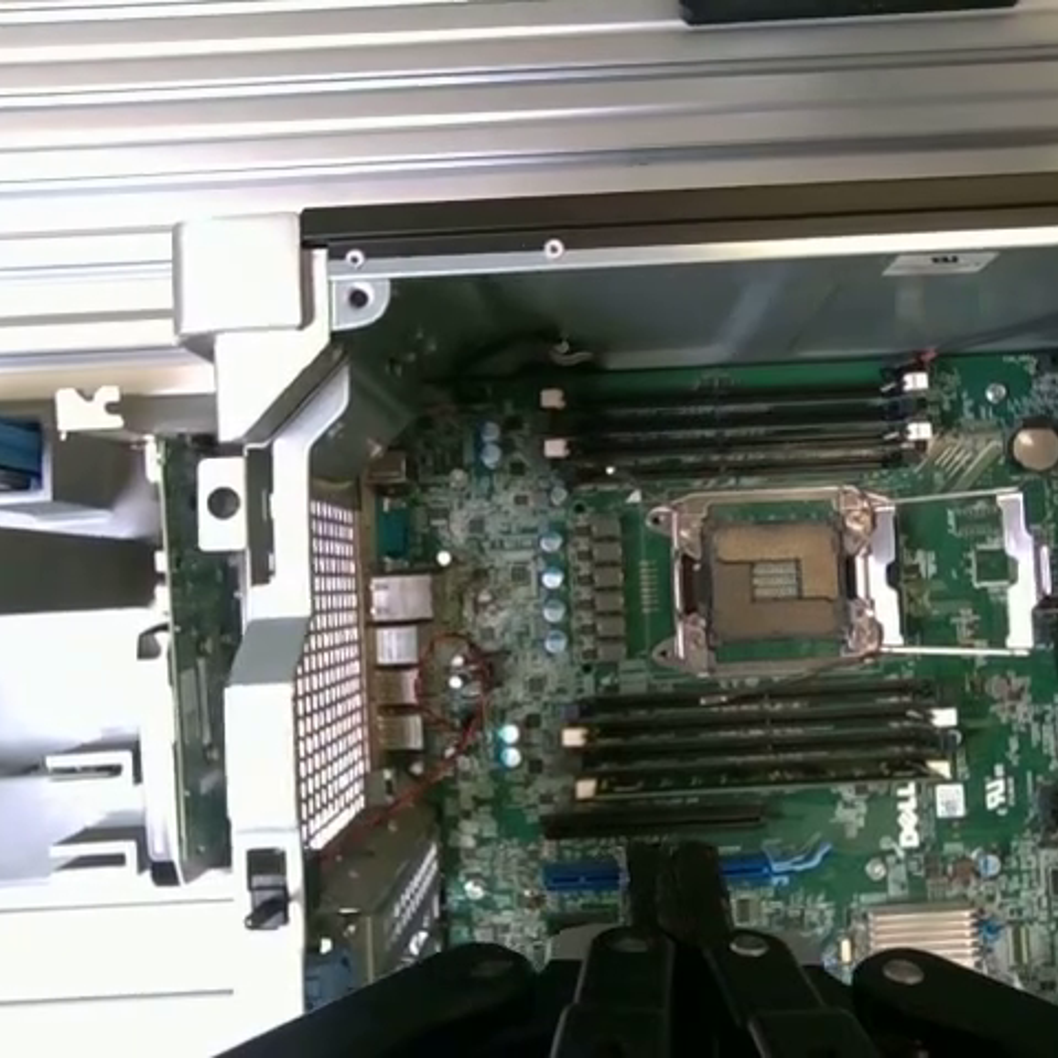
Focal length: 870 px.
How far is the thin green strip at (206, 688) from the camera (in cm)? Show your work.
Actual size ≈ 15.9 cm
Endpoints: (193, 436), (216, 868)
Size in pixels = √((216 - 193)² + (868 - 436)²) = 433 px
Depth = focal length × actual size / size in pixels = 870 × 15.9 / 433 = 31.9 cm
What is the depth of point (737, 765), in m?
0.355
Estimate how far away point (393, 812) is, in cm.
33.4
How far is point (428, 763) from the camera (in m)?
0.358
